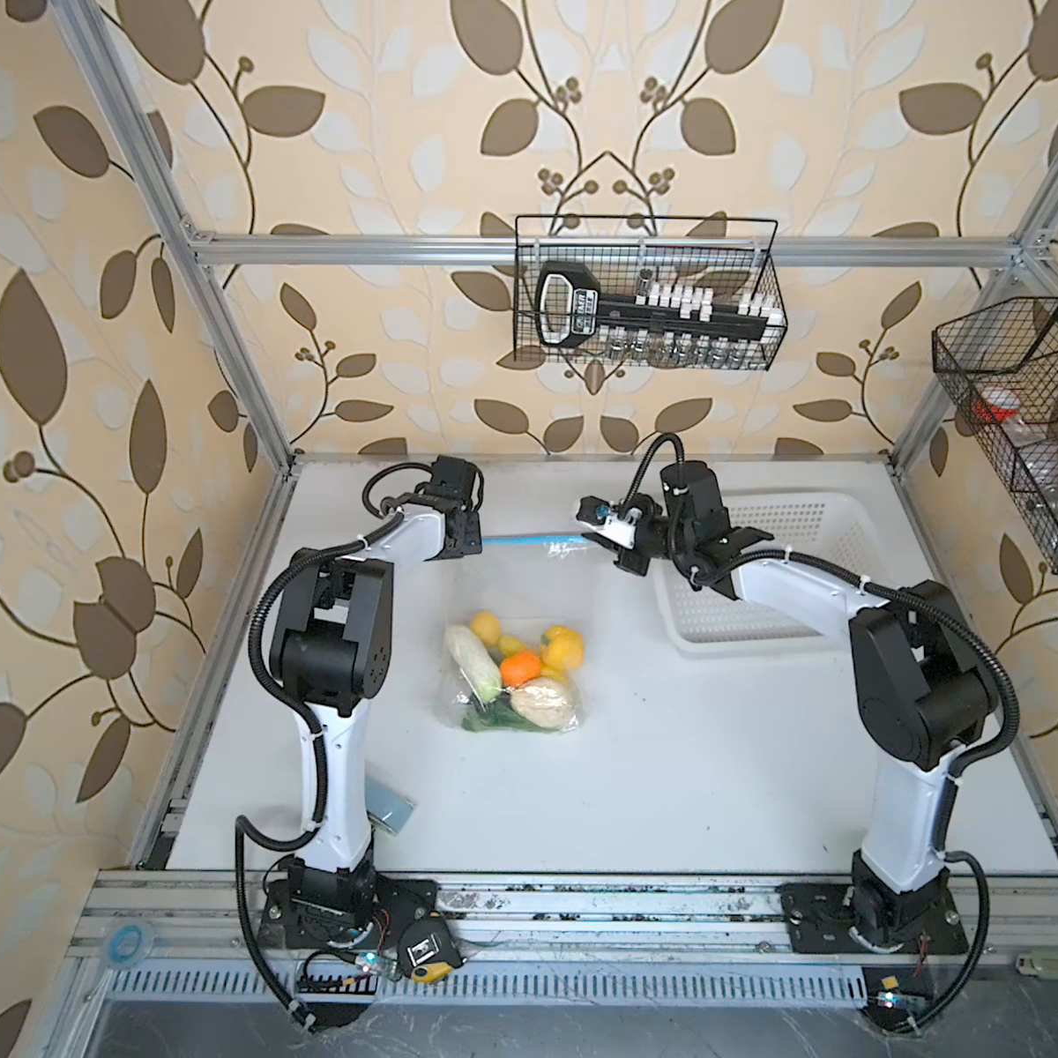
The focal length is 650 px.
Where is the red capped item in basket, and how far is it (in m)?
(1002, 404), 0.822 m
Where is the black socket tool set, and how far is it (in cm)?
(573, 309), 85.6 cm
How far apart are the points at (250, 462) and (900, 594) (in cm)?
105.8
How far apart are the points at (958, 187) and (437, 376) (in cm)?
81.2
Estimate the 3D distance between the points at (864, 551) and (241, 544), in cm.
103.7
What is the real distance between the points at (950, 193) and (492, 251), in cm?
63.2
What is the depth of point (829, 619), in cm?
58.4
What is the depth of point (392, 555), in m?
0.648
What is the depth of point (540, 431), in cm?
122.6
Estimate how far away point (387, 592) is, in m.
0.595
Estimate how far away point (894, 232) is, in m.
0.932
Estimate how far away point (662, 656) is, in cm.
97.2
